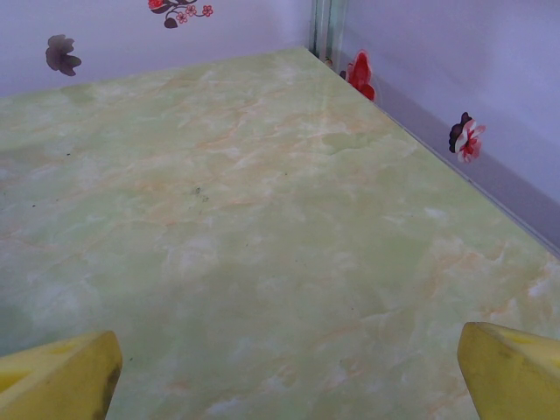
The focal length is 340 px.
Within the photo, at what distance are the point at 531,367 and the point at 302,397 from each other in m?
0.108

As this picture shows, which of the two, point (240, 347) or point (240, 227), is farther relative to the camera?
point (240, 227)

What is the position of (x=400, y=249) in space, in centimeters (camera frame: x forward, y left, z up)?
(20.9, -7.2, -2.4)

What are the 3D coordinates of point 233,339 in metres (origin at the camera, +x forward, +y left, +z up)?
(0.170, 0.025, -0.064)

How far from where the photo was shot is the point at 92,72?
15.07 inches

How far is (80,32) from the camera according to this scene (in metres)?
0.356

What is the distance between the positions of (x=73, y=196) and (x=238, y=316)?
15.6 cm

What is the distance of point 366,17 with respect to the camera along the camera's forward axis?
398 mm

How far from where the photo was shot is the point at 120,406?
0.488ft

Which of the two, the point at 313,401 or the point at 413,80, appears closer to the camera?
the point at 313,401

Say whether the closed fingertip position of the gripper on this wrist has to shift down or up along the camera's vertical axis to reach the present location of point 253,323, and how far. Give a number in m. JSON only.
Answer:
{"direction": "down", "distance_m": 0.022}

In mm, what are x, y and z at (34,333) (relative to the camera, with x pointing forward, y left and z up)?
(172, 126, -63)

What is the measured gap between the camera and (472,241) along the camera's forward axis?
0.213 m

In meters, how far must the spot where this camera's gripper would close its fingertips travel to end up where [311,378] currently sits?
0.077

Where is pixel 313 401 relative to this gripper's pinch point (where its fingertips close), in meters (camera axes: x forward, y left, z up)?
(0.057, -0.012, -0.048)

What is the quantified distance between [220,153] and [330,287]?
0.146 m

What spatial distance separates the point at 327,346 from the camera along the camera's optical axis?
0.167 m

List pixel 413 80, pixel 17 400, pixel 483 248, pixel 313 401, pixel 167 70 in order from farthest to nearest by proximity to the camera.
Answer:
1. pixel 167 70
2. pixel 413 80
3. pixel 483 248
4. pixel 313 401
5. pixel 17 400

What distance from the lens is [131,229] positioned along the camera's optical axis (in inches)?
8.69

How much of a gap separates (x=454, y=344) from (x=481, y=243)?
0.245ft

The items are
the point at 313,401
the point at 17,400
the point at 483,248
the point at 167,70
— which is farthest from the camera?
the point at 167,70

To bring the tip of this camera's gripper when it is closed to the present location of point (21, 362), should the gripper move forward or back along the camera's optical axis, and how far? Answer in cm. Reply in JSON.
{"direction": "back", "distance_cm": 2.0}

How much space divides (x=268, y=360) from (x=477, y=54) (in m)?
0.293

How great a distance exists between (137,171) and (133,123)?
7.3cm

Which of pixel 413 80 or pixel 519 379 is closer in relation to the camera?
pixel 519 379

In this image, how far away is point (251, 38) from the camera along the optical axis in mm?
431

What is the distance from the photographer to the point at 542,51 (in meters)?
0.240
